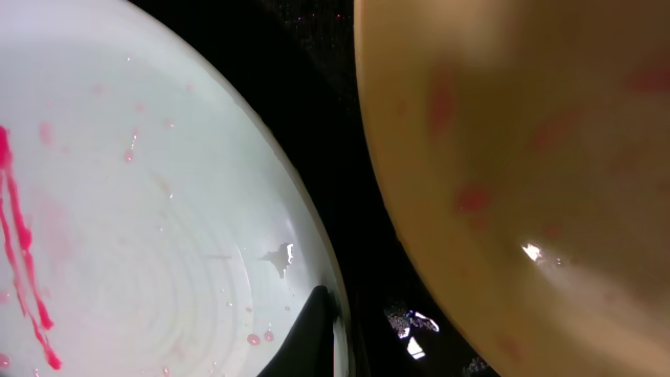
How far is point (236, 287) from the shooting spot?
10.6 centimetres

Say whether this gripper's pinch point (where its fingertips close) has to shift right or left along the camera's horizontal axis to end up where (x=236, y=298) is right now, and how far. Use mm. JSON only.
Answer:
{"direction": "left", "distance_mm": 30}

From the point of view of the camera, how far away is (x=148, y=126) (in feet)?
0.33

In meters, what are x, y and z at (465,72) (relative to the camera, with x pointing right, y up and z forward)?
(0.029, 0.025, 0.073)

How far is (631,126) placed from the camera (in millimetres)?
70

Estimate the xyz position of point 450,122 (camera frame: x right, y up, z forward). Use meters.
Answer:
(0.027, 0.015, 0.076)

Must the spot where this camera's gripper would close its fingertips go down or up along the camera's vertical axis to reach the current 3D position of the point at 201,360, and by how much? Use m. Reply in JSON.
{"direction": "down", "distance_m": 0.026}

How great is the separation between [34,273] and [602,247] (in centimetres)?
18.3

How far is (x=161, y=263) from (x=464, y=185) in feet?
0.32

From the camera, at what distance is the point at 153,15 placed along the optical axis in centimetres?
9.5

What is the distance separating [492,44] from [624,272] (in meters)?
0.06

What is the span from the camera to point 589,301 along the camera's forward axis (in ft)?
0.26

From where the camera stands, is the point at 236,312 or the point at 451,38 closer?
the point at 451,38

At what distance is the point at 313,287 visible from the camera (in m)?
0.10

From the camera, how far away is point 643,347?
79 millimetres

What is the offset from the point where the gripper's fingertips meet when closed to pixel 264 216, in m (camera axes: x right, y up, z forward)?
(-0.019, 0.027, 0.001)

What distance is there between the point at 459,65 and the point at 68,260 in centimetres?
14.3

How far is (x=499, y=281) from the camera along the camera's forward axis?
0.268 feet

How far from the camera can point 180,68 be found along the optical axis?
0.09 m

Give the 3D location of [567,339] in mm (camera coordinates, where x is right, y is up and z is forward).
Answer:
(57, -37, 81)

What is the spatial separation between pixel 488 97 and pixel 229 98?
2.55 inches

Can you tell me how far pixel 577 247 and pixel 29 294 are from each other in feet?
0.60

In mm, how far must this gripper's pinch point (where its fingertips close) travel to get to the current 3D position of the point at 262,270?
24

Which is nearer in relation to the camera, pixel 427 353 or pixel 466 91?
pixel 466 91

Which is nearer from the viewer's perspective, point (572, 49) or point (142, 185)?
point (572, 49)
